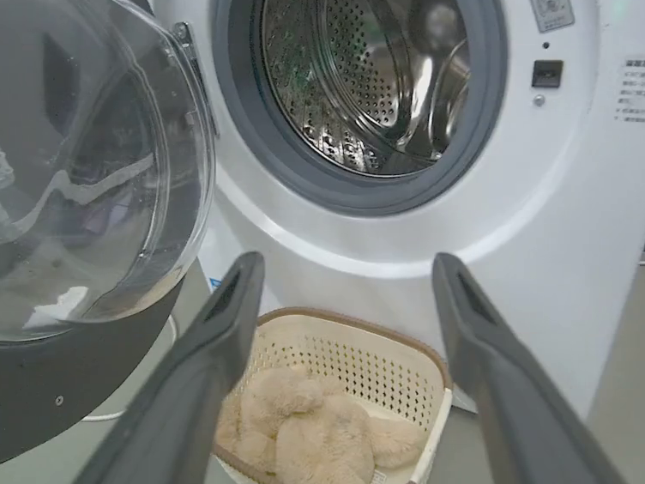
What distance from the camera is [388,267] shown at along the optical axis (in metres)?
0.532

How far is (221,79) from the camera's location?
52.6 centimetres

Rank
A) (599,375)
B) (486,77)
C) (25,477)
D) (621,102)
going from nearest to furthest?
1. (621,102)
2. (486,77)
3. (599,375)
4. (25,477)

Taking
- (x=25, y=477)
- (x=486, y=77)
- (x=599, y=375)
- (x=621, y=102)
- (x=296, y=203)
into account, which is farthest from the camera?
(x=25, y=477)

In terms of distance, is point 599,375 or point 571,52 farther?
point 599,375

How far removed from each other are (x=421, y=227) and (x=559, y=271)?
150mm

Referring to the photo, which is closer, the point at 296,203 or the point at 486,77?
the point at 486,77

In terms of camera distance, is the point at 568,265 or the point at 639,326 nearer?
the point at 568,265

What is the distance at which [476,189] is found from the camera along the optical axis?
426 millimetres

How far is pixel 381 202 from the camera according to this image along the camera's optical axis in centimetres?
50.1

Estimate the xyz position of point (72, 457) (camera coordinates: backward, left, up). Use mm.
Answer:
(-661, 392, -338)

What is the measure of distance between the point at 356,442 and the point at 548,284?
0.947ft

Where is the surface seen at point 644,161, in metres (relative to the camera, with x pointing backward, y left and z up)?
(-0.317, -0.252, 0.063)

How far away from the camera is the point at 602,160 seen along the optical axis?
33.4 centimetres

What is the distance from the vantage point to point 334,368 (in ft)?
2.137

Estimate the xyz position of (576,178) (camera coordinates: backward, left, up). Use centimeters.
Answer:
(-35.1, -21.6, 5.5)

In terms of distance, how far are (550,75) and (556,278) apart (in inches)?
7.55

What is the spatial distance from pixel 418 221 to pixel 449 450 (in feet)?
1.081

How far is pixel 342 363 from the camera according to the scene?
63.4 centimetres

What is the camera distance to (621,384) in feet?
2.028

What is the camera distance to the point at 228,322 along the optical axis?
0.298 ft

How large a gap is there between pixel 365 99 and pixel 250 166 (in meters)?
0.322

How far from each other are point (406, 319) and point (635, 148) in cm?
32.2
